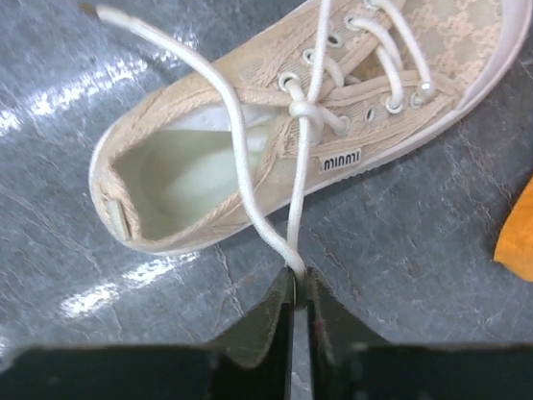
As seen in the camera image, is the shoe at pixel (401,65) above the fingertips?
Yes.
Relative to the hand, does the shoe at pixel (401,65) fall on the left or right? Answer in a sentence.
It's right for the shoe at pixel (401,65).
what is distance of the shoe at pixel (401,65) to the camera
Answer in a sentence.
The shoe at pixel (401,65) sits about 17.1 cm away.
